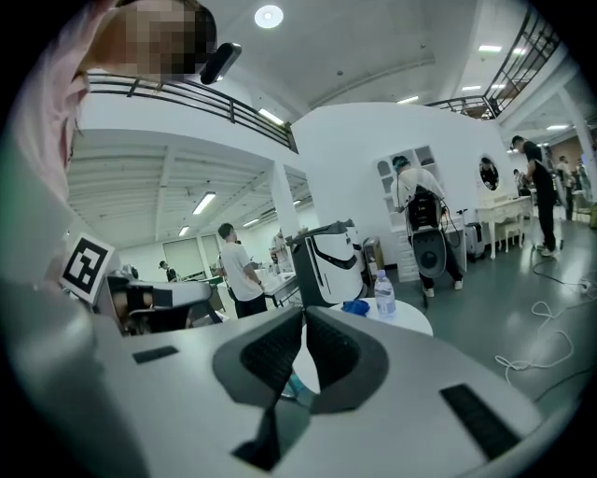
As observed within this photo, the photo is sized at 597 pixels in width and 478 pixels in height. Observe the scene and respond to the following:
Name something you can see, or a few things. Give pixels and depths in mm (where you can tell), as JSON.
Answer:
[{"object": "table", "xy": [415, 322], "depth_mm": 356}, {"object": "water bottle", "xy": [382, 292]}]

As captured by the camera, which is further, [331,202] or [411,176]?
[331,202]

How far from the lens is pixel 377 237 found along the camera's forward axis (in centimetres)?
215.9

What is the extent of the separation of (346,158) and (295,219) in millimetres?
1465

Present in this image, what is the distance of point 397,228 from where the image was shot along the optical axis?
5.814 feet

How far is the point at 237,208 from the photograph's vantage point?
4.277 meters

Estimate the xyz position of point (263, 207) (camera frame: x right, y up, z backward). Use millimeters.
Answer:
(-1561, 1106, -5104)

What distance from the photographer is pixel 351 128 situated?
212.4 cm

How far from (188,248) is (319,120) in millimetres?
6098

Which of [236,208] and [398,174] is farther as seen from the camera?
[236,208]

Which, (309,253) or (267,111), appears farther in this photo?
(267,111)

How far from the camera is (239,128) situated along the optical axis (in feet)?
5.239

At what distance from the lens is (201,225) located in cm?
454.8

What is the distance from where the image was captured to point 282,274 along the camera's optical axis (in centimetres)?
216.7

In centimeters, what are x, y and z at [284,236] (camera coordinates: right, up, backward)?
(-32.8, 0.6, -218.1)

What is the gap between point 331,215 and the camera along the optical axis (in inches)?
104.30

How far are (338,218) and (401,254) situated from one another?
1.285 metres

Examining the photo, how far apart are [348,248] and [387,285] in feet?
3.365
